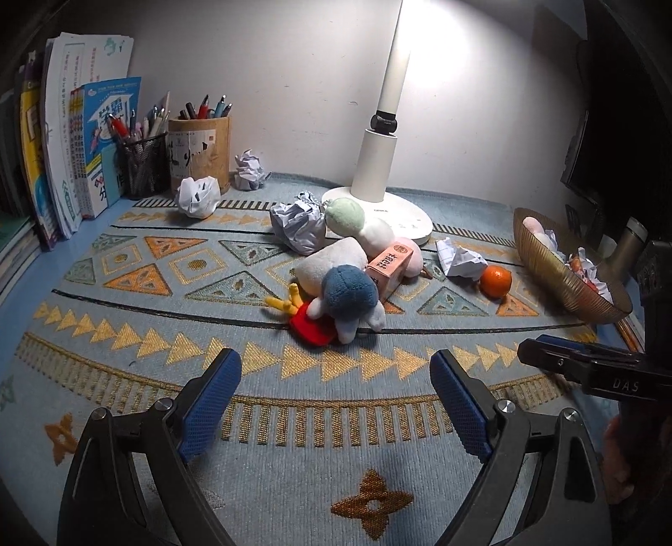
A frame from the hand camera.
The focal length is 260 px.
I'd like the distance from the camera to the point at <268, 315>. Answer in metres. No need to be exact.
Close to 0.19 metres.
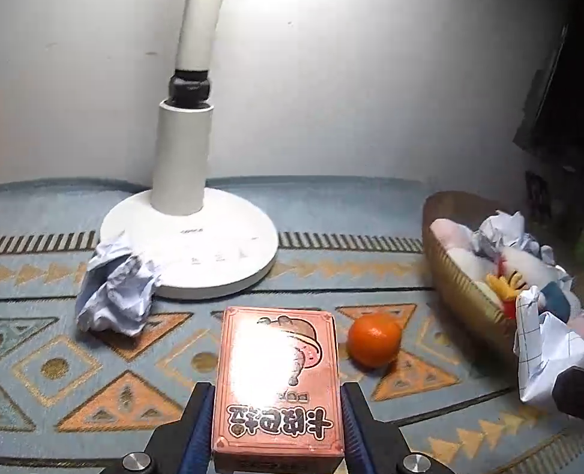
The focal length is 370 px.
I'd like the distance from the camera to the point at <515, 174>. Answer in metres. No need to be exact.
Close to 0.53 metres.
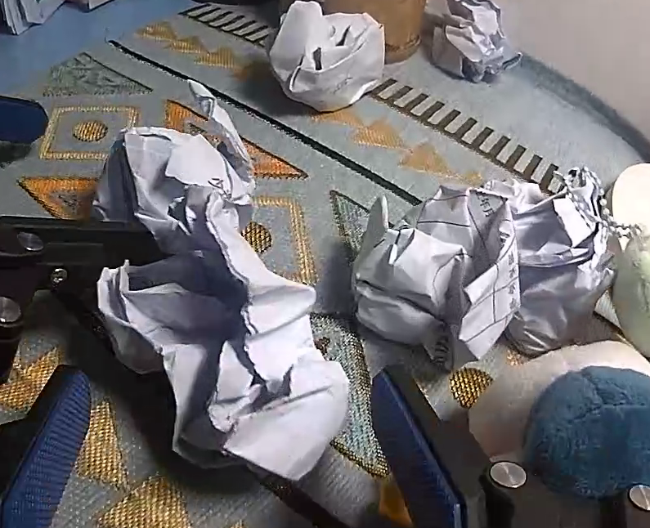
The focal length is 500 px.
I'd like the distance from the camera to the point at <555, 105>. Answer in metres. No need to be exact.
Close to 0.30 metres.
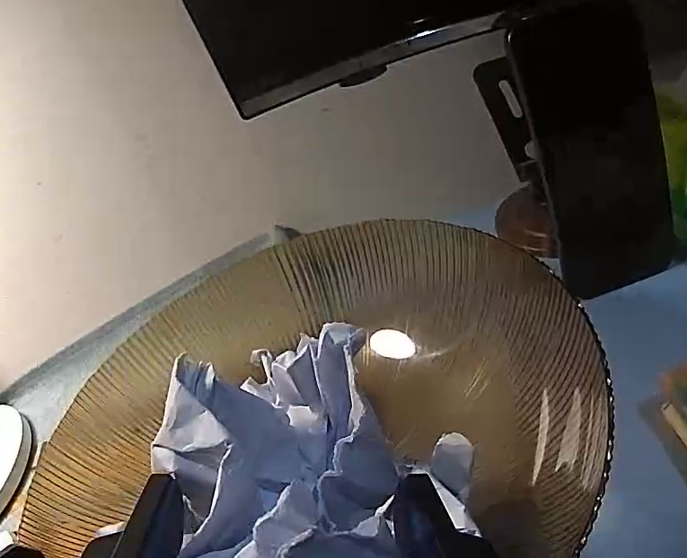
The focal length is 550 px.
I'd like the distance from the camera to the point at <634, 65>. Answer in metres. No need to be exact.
Close to 0.25 metres.
